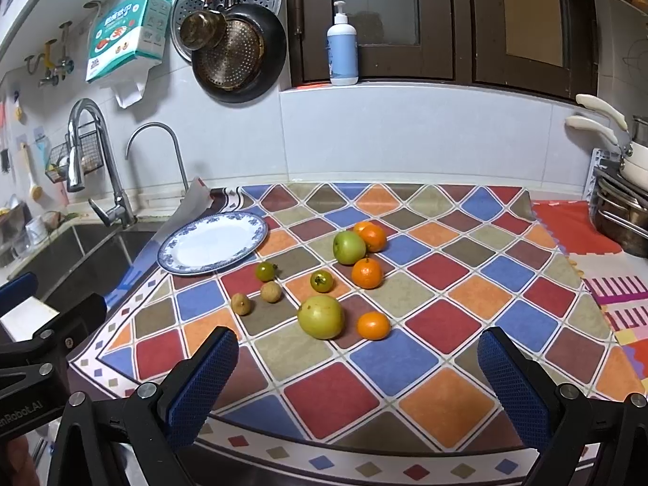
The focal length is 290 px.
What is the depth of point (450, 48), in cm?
51.2
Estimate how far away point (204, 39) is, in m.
0.405
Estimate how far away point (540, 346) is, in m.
0.274
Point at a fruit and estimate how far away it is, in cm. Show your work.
Position in the image: (320, 316)
Edges: (305, 300), (339, 334)
Apparent size = √((339 - 305)² + (334 - 300)²) = 48 px
Real size ≈ 5.1 cm
Distance = focal length × real size / apparent size = 290 × 5.1 / 48 = 30.8 cm
